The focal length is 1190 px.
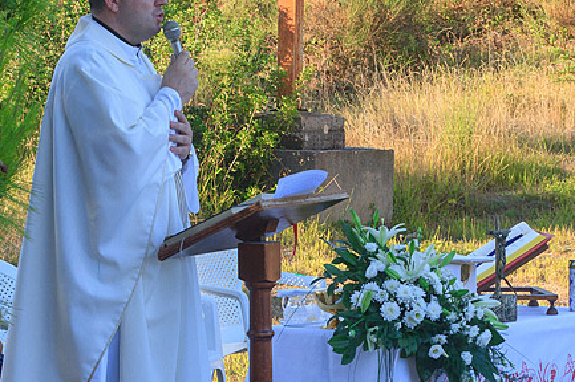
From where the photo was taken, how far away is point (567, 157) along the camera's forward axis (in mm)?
15292

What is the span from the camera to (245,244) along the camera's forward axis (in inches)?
143

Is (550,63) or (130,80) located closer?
(130,80)

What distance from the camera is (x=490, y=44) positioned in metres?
20.1

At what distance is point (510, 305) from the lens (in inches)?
186

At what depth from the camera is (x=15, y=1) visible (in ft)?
10.9

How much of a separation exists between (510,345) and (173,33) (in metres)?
1.81

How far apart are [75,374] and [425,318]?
1206 mm

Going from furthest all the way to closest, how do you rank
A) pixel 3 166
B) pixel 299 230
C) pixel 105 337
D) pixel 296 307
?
pixel 299 230 > pixel 296 307 > pixel 105 337 > pixel 3 166

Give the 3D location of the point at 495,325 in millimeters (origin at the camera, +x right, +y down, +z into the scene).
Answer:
(753, 487, 4262)

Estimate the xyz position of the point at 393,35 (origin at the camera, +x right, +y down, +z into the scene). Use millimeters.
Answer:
(1730, -2536, 19444)

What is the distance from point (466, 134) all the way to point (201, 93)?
11.5 feet

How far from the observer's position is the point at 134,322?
12.8ft

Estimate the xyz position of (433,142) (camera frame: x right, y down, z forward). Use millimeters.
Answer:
(1706, -568, 13899)

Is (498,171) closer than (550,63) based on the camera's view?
Yes

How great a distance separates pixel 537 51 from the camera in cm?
1961

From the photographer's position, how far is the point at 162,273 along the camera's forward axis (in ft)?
13.1

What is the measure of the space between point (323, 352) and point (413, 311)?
39cm

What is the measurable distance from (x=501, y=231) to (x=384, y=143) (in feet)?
30.0

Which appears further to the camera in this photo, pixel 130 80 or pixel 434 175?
pixel 434 175

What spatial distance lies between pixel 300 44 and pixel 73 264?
8939mm

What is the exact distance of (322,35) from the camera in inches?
755

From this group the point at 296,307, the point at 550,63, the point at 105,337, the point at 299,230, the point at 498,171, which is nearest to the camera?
the point at 105,337
